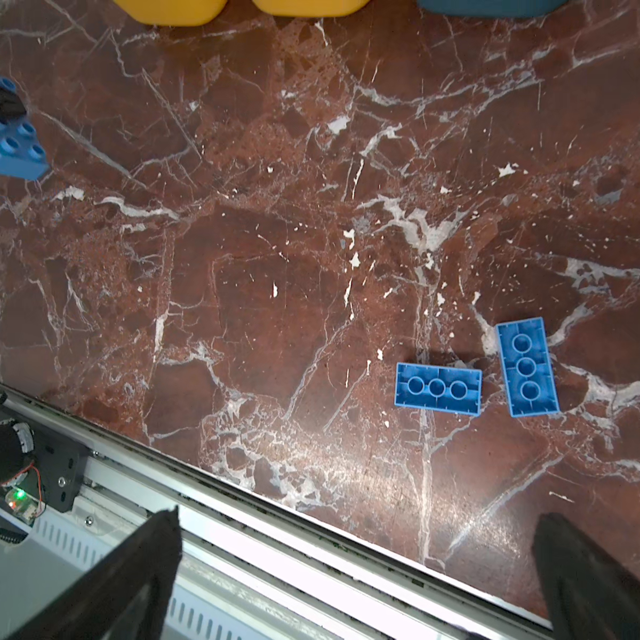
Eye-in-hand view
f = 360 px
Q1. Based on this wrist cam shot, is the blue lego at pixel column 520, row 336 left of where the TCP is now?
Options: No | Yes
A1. No

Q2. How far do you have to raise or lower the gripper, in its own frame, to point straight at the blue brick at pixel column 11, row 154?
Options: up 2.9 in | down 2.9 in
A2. up 2.9 in

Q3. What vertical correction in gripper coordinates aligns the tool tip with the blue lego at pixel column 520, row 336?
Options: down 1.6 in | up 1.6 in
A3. down 1.6 in

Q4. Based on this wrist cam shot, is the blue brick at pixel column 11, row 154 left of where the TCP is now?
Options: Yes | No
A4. Yes

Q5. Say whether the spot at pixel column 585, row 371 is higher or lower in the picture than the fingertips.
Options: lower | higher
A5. higher

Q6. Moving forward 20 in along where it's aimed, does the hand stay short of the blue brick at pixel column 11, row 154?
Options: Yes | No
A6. No

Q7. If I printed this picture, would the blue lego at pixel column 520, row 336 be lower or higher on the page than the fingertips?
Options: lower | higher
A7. higher

